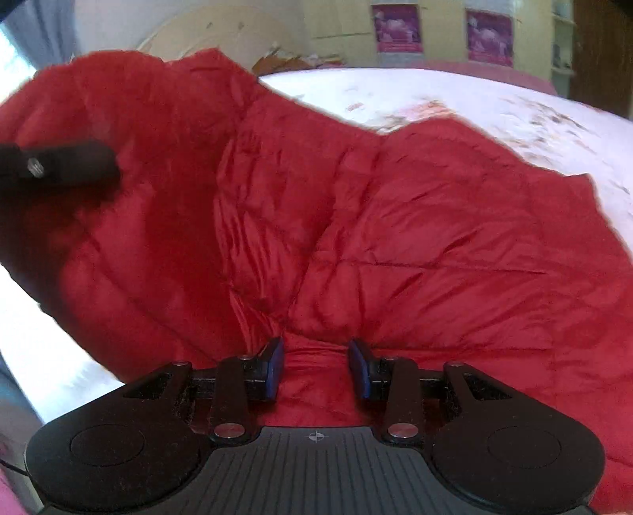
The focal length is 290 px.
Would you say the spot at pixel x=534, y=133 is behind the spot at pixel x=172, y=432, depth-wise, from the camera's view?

yes

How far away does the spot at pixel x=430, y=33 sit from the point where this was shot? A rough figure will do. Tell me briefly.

About 155 cm from the camera.

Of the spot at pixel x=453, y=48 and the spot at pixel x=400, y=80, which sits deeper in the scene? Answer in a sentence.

The more distant is the spot at pixel x=453, y=48.

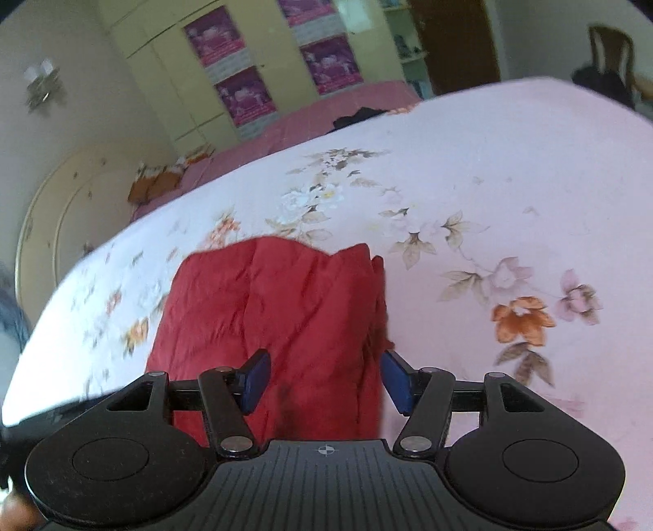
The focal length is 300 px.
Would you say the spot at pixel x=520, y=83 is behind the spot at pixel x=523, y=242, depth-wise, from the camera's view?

yes

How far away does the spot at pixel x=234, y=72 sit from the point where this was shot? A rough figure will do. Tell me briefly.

About 188 cm from the camera.

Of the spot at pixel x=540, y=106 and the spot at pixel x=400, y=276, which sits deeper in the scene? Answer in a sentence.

The more distant is the spot at pixel x=540, y=106.

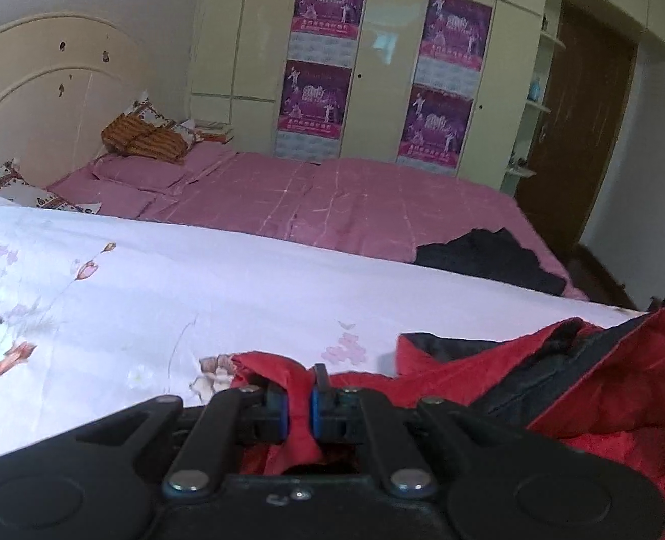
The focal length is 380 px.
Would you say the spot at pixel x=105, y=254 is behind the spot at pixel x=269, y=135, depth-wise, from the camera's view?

no

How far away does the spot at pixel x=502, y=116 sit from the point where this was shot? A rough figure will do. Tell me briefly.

About 200 cm from the camera.

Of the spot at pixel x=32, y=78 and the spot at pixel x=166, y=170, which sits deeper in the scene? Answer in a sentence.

The more distant is the spot at pixel x=166, y=170.

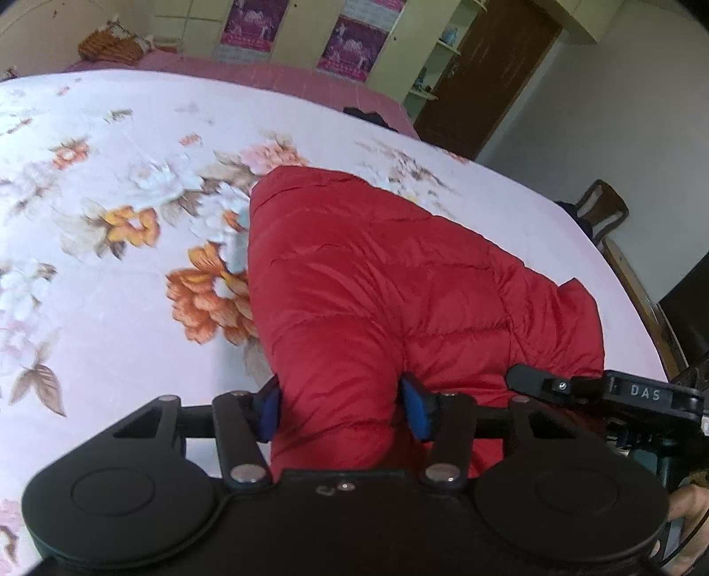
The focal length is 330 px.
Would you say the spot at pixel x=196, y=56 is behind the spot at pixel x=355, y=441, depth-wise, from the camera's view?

yes

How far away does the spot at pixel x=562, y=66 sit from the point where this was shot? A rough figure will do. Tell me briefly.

About 199 cm from the camera.

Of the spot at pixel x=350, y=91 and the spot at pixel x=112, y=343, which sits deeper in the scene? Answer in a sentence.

The more distant is the spot at pixel x=350, y=91.

